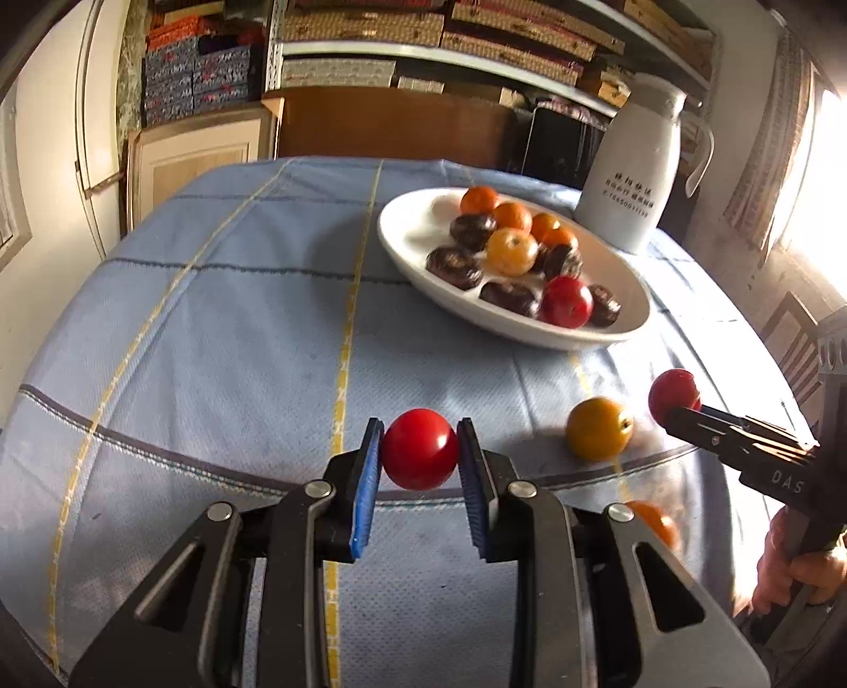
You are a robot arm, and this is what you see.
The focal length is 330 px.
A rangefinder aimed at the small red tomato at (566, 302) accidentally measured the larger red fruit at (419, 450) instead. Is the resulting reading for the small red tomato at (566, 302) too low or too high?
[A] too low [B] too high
[A] too low
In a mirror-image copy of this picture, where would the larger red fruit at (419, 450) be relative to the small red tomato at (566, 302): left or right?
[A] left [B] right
[B] right
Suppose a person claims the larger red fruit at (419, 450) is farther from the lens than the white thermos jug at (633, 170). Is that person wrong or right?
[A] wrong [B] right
[A] wrong
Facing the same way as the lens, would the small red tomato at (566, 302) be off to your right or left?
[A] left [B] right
[B] right
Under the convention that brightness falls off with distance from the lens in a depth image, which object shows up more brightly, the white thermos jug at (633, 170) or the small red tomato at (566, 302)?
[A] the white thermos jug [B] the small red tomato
[B] the small red tomato
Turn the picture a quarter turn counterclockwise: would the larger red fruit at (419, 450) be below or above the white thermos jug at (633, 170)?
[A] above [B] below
[B] below
